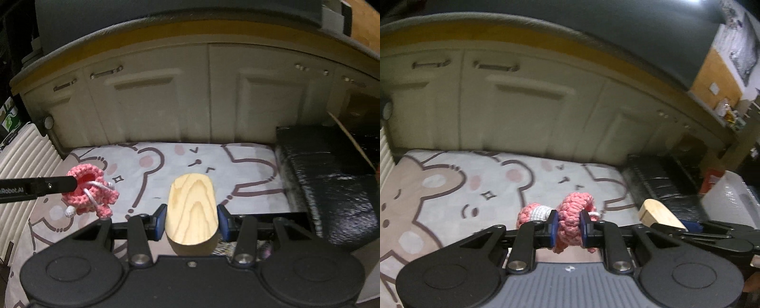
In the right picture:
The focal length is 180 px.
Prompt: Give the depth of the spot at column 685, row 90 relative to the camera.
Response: 415 millimetres

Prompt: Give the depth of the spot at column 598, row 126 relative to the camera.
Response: 507 millimetres

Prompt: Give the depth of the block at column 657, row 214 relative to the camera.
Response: 219 millimetres

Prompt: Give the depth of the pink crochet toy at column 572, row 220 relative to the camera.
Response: 137 millimetres

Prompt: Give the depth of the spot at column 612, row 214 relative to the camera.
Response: 469 millimetres

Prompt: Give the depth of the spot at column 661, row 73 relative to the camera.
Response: 365 millimetres

